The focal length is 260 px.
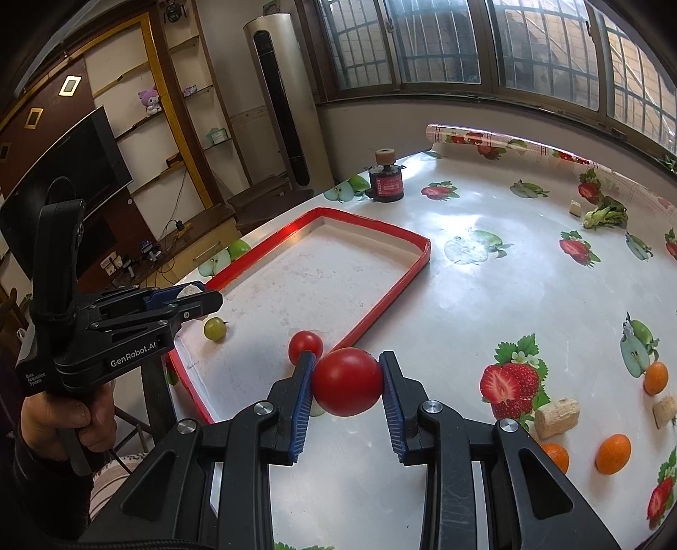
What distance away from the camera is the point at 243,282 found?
34.9 cm

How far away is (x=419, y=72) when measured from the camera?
121.9 cm

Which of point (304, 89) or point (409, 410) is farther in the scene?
point (304, 89)

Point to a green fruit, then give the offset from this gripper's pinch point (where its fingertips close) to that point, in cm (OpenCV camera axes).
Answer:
[214, 329], offset (-14.9, 0.6, 13.7)

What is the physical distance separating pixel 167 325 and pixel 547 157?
0.687 metres

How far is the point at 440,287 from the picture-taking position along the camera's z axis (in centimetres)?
27.8

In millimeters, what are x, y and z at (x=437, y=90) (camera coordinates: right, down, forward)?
(554, -1204, 1146)

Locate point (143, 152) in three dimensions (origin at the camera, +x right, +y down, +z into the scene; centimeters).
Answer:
(-150.0, -103.3, 128.8)

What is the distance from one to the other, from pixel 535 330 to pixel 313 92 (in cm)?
225.7

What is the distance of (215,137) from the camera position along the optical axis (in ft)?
5.085

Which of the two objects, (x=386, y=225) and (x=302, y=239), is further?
(x=302, y=239)

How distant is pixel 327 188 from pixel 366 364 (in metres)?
2.226

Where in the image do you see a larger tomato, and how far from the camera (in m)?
(347, 382), 0.099 m

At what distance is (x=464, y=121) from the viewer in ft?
3.554

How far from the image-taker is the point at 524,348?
20.0 cm

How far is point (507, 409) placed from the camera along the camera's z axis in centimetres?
16.8

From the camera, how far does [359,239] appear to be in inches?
14.36

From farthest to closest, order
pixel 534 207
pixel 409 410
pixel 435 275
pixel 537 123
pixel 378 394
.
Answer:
1. pixel 537 123
2. pixel 534 207
3. pixel 435 275
4. pixel 378 394
5. pixel 409 410

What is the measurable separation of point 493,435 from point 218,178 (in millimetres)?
2257
